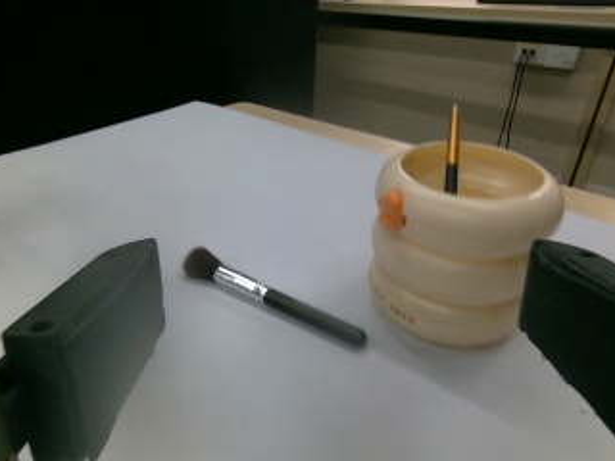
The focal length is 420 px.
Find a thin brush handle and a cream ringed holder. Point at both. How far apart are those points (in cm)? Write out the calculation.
Thin brush handle: at (452, 146), depth ≈ 26.3 cm
Cream ringed holder: at (464, 239), depth ≈ 20.6 cm
Difference across the image ≈ 5.9 cm
Depth difference = 26.3 - 20.6 = 5.7 cm
Distance = sqrt(difference across the image^2 + depth difference^2) = sqrt(5.9^2 + 5.7^2) = 8.2 cm
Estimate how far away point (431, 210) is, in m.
0.210
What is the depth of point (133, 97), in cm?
94.9
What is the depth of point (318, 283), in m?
0.305
